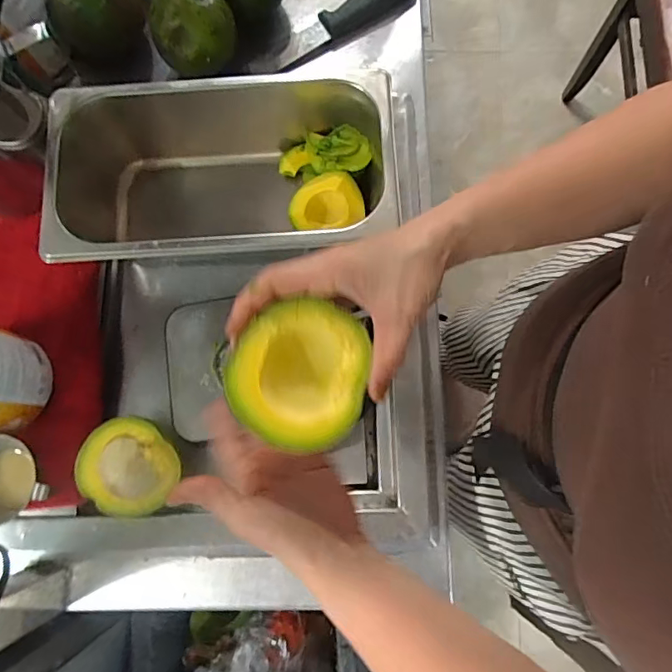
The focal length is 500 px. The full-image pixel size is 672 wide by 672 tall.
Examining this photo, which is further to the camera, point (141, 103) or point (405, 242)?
point (141, 103)

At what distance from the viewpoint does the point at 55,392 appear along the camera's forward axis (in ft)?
1.60

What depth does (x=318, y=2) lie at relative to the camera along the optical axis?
561 millimetres

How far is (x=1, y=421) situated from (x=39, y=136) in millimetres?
272

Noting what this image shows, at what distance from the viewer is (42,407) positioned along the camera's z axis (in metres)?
0.47

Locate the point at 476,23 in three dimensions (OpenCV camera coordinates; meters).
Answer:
(0.416, -0.923, 1.471)

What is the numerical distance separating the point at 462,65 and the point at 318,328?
1.45m

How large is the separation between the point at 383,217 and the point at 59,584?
0.44m

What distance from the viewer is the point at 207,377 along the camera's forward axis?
19.05 inches

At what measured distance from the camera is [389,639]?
28.6 cm

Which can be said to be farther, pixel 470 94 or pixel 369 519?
pixel 470 94

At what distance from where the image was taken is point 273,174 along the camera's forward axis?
0.57 meters

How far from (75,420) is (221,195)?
0.952 ft

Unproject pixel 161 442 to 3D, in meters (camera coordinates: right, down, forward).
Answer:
(-0.158, 0.097, 0.456)

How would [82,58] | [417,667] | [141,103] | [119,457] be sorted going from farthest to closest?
[82,58], [141,103], [119,457], [417,667]

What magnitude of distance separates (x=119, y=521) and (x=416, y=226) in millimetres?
374

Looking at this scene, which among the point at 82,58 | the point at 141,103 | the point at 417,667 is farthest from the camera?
the point at 82,58

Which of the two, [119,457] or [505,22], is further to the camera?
[505,22]

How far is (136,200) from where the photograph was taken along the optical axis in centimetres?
57.2

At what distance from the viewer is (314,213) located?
0.52m

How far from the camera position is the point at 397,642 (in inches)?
11.22

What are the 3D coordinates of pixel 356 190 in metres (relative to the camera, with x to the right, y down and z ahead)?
(0.021, -0.148, 0.508)

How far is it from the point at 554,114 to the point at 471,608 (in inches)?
53.27
